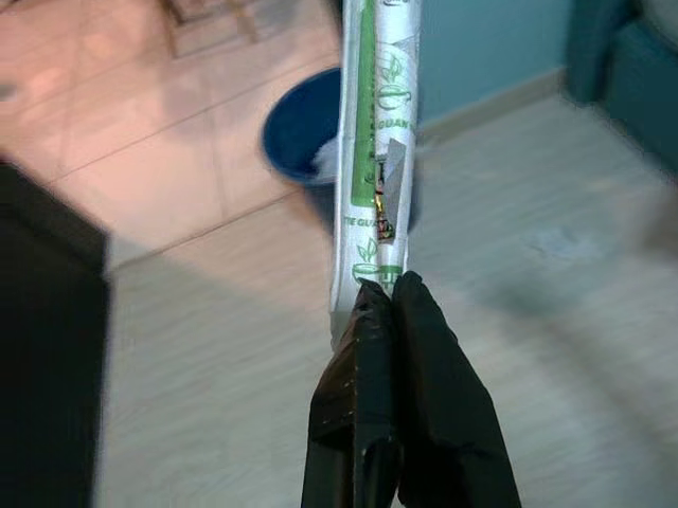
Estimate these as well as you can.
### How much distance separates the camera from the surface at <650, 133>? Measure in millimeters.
828

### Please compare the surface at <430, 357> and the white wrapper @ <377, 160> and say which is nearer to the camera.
surface at <430, 357>

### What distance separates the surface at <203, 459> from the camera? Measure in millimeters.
789

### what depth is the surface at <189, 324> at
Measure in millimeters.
937

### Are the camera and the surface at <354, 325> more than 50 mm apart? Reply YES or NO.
YES.

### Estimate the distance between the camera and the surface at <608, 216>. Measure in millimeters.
819

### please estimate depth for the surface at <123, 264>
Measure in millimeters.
1100

